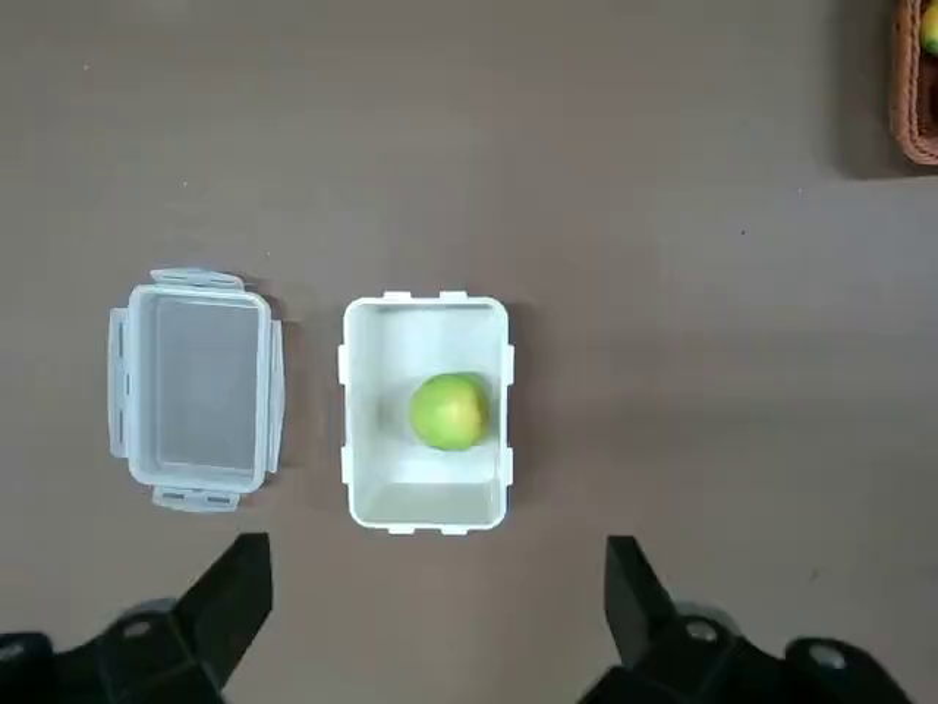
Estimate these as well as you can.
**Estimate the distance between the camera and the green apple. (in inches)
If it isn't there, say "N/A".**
Estimated at 22.0 inches.

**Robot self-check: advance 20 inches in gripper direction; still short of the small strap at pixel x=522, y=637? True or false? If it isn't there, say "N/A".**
N/A

